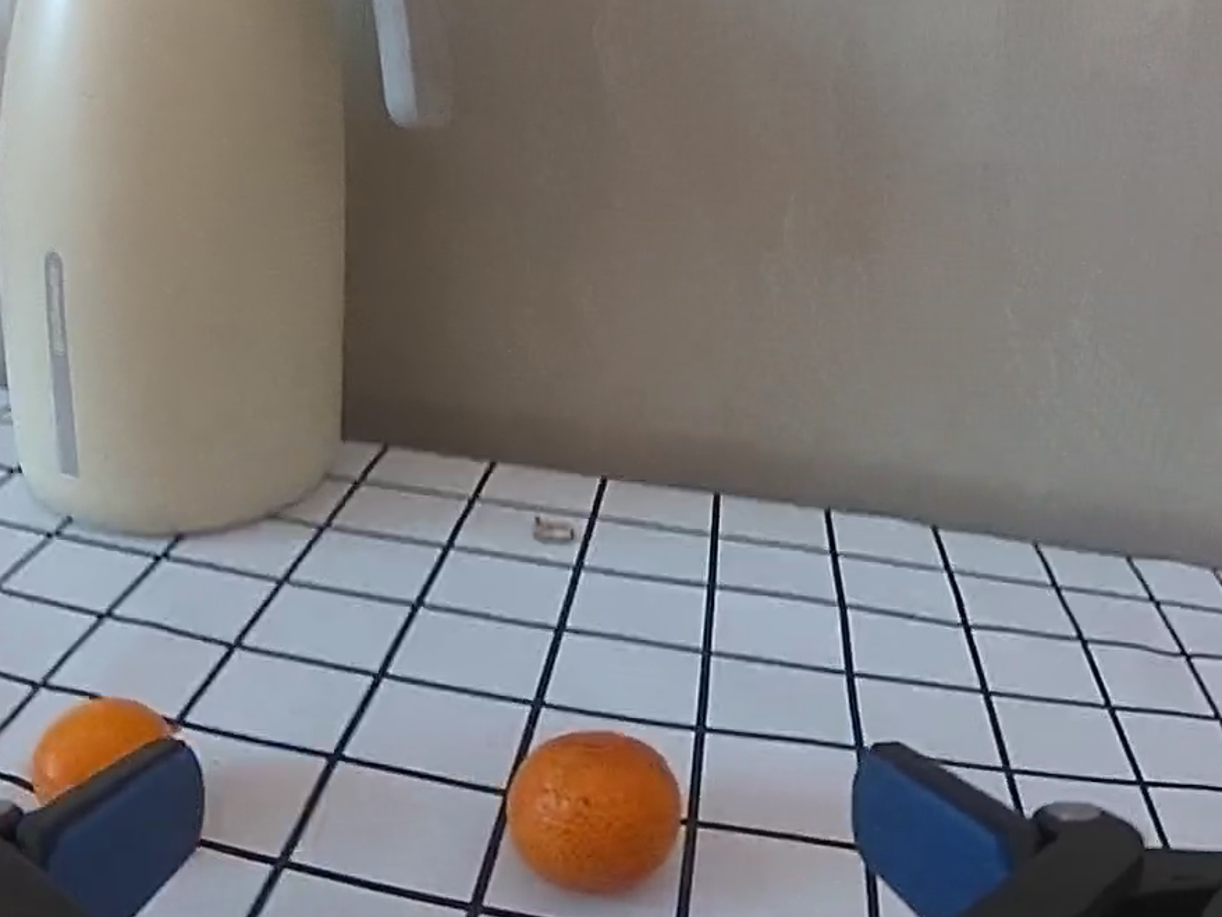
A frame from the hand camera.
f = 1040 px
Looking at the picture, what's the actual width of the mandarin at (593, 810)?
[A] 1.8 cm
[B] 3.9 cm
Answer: B
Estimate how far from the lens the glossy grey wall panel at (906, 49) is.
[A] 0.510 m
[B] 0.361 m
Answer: B
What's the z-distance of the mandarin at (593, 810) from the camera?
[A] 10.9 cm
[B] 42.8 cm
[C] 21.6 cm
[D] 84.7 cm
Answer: C
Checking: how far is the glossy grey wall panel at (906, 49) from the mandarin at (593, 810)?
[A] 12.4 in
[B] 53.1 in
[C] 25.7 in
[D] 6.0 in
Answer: A
